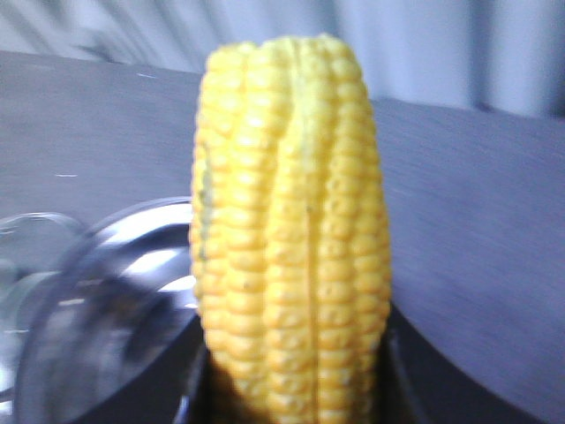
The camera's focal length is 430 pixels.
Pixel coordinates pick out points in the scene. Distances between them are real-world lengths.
[request] Distance of the spot at pixel <149, 78> relative to the spot at pixel <28, 276>? No need to be exact.
[reply] 14 inches.
[request] Does the spot at pixel <55, 28> or the spot at pixel <492, 98> sit farther from the camera?
[reply] The spot at pixel <55, 28>.
[request] I need the actual distance from the spot at pixel <492, 98> to the spot at pixel <424, 412>, not the on-screen one. No need to be exact.
[reply] 22 inches.
[request] What is the true 3D distance from the spot at pixel <214, 108> to the spot at pixel <55, 28>? No need to be exact.
[reply] 33 inches.
[request] Range to the spot at pixel <28, 276>? No need to be exact.
[reply] 22 inches.
[request] Tell me the distance from the camera to the spot at pixel <149, 78>. No need to be exact.
[reply] 29 inches.
